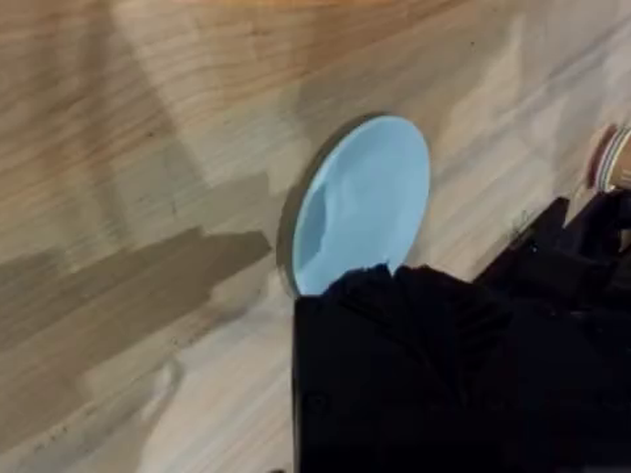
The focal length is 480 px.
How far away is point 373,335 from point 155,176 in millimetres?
95

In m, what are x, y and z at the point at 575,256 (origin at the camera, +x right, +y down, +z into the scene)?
(0.245, 0.019, 0.471)

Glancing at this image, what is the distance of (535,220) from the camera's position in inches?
20.18

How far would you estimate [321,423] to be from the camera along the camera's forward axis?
0.120 metres

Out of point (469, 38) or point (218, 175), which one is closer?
point (218, 175)

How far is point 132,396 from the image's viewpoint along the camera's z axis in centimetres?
19.9

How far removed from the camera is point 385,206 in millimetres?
282

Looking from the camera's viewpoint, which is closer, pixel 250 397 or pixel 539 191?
pixel 250 397

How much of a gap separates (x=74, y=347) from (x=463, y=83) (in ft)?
0.864

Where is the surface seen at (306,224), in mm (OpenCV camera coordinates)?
(-4, -6, 232)

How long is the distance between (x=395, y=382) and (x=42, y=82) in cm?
13.1

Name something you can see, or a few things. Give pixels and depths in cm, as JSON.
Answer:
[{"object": "plate", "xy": [366, 197], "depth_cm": 26.5}]

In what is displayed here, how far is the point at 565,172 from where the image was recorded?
528 mm

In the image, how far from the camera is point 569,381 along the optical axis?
0.132 metres

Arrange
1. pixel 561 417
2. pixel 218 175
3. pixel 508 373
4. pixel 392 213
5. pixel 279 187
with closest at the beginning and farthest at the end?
pixel 561 417 → pixel 508 373 → pixel 218 175 → pixel 279 187 → pixel 392 213

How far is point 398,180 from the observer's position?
10.98 inches

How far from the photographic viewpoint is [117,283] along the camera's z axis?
0.571 ft

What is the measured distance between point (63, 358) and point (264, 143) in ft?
0.377
